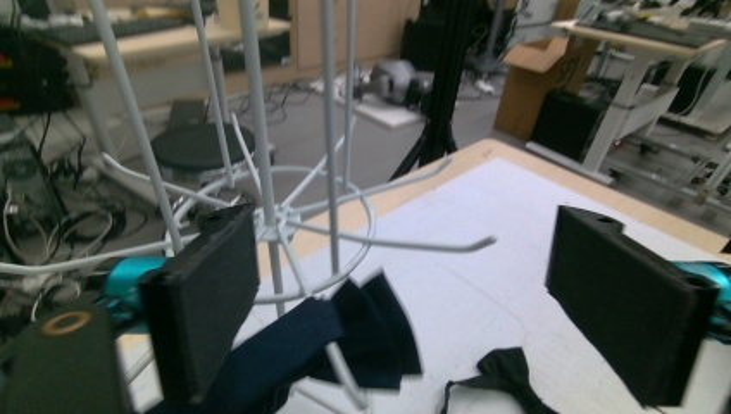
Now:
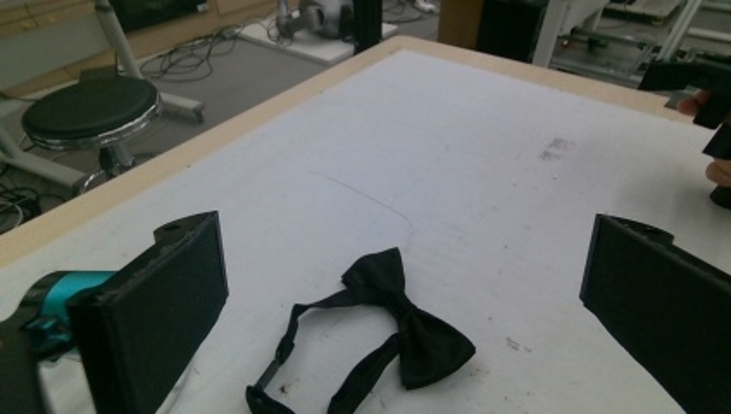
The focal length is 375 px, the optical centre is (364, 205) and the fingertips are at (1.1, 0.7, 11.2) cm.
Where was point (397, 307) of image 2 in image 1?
[527, 398]
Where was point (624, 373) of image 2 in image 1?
out of view
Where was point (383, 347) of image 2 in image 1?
out of view
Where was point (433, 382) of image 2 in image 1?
out of view
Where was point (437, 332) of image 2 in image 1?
out of view
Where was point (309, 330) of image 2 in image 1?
[455, 403]
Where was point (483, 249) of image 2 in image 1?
[586, 360]
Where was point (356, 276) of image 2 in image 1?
[492, 367]
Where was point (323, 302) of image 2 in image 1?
[467, 382]
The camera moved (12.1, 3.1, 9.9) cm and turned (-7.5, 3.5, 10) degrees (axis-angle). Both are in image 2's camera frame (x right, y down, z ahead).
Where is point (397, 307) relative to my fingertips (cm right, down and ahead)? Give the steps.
In image 1: (527, 398)
Lens distortion: small
Without the rotation = (527, 398) rotated by (7.5, -3.5, -10) degrees = (518, 309)
Disparity in x = 518 − 397 = 121 px
Pixels from centre = 518 − 364 = 154 px
Depth = (focal length × move right − pixels from centre × move ahead) / disparity = (375 × 12.1 − 154 × 9.9) / 121 = (4537.5 − 1524.6) / 121 = 3012.9 / 121 = 24.9 cm
Right of the camera = (x − centre x) × depth / focal length = (397 − 364) × 24.9 / 375 = 2.2 cm
Down from the camera = (y − centre y) × depth / focal length = (307 − 205) × 24.9 / 375 = 6.8 cm
Offset = (right, down, depth) − fingertips = (2.2, 6.8, 24.9) − (1.1, 0.7, 11.2) = (1.1, 6.1, 13.7) cm
Is that point where the fingertips would close? no
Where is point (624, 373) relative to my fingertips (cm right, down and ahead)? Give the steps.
In image 1: out of view, so can't triangulate
Estimated depth ≈ 22.5 cm
Right of the camera ≈ 15.8 cm
Down from the camera ≈ 10.2 cm
Offset = (right, down, depth) − fingertips = (15.8, 10.2, 22.5) − (1.1, 0.7, 11.2) = (14.7, 9.5, 11.3) cm
Is that point where the fingertips would close? no
